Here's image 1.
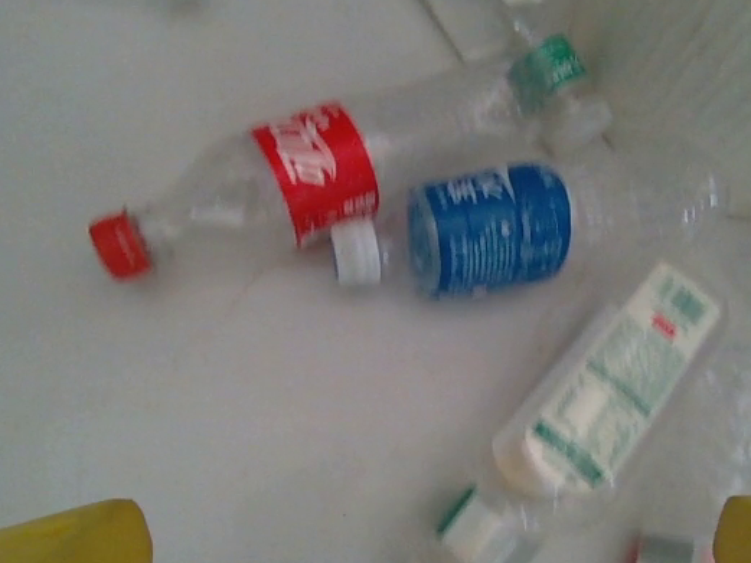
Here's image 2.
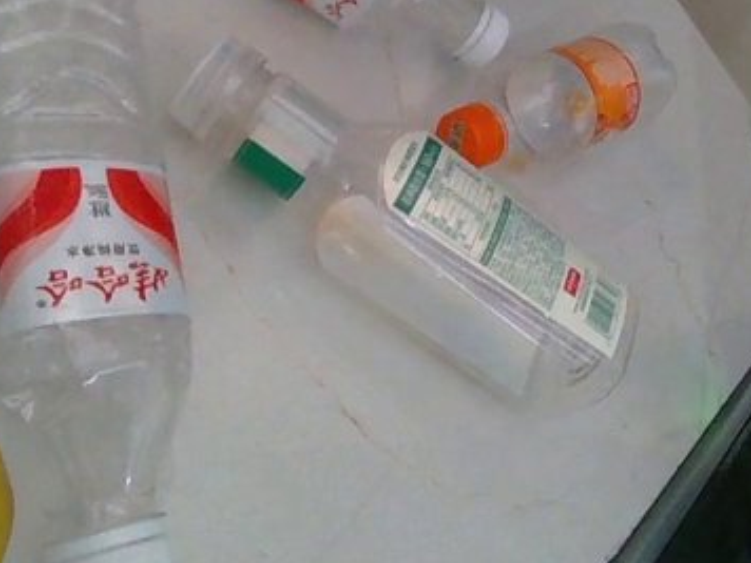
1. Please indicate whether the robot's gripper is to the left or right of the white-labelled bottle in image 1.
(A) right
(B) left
B
